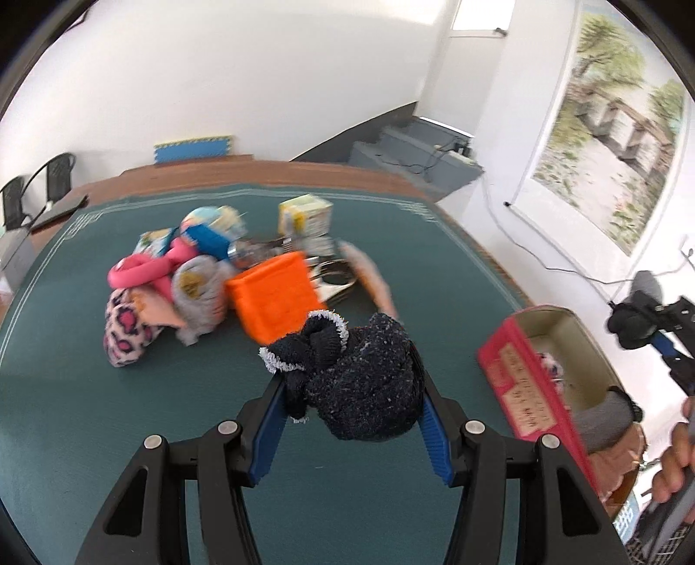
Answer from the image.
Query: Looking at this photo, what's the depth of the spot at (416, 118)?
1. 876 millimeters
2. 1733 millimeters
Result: 2
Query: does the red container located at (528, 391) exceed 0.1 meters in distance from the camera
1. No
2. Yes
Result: 2
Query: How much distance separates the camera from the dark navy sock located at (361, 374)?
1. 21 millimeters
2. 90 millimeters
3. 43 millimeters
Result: 2
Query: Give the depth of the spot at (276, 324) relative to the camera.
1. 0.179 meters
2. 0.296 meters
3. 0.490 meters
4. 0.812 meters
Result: 1
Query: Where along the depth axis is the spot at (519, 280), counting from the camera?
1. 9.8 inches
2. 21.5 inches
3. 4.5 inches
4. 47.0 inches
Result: 4
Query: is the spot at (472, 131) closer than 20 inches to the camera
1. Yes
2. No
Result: 2
